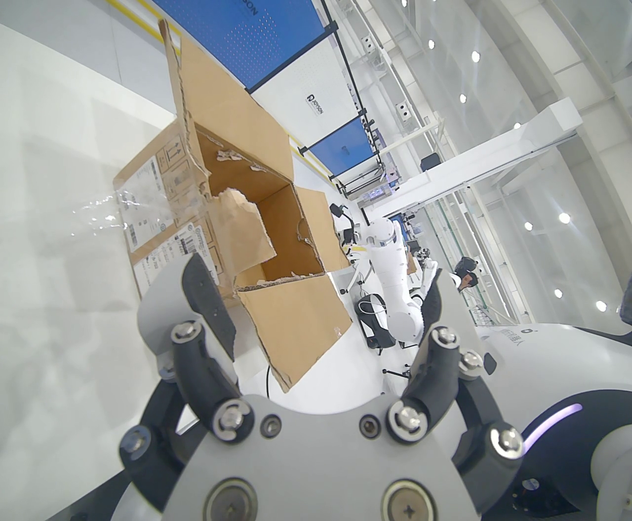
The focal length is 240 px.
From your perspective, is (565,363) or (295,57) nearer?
(565,363)

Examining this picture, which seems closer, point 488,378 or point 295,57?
point 488,378

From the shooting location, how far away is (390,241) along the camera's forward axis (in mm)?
736

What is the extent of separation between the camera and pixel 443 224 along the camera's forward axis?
647.3cm

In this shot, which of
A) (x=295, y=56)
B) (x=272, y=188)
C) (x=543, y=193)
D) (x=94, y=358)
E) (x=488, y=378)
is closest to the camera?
(x=94, y=358)

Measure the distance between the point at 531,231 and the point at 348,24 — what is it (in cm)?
641.8

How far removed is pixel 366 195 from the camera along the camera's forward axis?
5680mm

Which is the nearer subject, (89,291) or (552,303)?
(89,291)

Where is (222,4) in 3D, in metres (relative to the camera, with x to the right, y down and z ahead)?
(-0.749, -1.904, 1.605)

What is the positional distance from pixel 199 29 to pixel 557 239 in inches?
283.34

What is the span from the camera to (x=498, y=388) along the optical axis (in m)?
0.323

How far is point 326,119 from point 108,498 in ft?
11.953

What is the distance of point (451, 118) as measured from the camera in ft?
18.268

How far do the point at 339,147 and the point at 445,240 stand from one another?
14.017ft

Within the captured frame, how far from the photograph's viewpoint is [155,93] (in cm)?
135.2

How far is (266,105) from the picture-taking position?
265.8 cm

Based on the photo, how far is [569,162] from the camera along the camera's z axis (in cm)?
411.9

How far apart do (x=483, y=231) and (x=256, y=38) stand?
20.855 ft

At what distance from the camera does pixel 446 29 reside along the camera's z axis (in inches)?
194.46

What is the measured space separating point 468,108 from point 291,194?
6.866m

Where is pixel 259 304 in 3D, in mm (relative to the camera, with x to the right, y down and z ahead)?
(-73, 52, 277)

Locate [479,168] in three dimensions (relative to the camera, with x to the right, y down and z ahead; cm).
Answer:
(313.6, -185.3, 461.7)

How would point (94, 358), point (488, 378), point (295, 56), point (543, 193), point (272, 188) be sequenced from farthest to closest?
point (543, 193), point (295, 56), point (272, 188), point (488, 378), point (94, 358)
